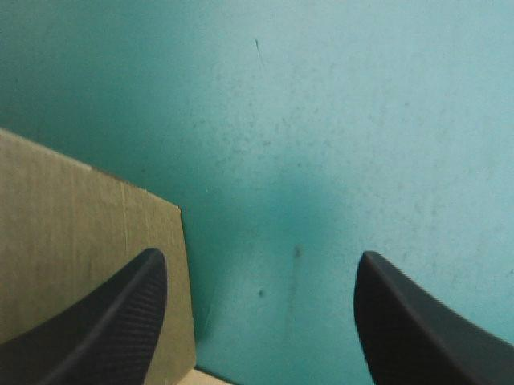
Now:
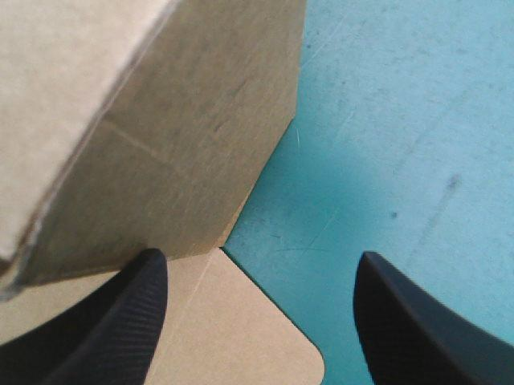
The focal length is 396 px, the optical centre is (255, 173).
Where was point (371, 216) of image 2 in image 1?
[241, 302]
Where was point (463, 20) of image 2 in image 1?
[260, 119]
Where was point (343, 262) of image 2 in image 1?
[230, 351]
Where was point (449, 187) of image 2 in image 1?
[295, 257]
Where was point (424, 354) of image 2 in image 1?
on the gripper
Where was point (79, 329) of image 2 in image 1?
on the gripper
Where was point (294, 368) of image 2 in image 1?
out of view
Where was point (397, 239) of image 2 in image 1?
[268, 316]
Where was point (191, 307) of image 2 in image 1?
out of view
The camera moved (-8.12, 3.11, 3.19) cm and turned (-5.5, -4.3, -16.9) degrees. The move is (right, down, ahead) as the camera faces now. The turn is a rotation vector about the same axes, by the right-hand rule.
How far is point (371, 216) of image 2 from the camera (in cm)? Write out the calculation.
Same point in image 1: (241, 302)
Lens distortion: small
With the camera's turn undone = (241, 302) rotated by (5.5, 4.3, 16.9) degrees = (240, 256)
Shift in x = 240 - 371 = -131 px
Pixels from centre = 240 - 255 = -15 px
Depth = (focal length * move right - pixels from centre * move ahead) / shift = (396 * (-8.12) - (-15) * 3.19) / (-131) = (-3215.52 - (-47.85)) / (-131) = -3167.67 / (-131) = 24.2 cm
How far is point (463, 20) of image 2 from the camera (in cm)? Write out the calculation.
Same point in image 1: (260, 119)
Lens distortion: small
With the camera's turn undone = (260, 119) rotated by (5.5, 4.3, 16.9) degrees = (311, 88)
Shift in x = 311 - 463 = -152 px
Pixels from centre = 311 - 255 = 56 px
Depth = (focal length * move right - pixels from centre * move ahead) / shift = (396 * (-8.12) - 56 * 3.19) / (-152) = (-3215.52 - 178.64) / (-152) = -3394.16 / (-152) = 22.3 cm
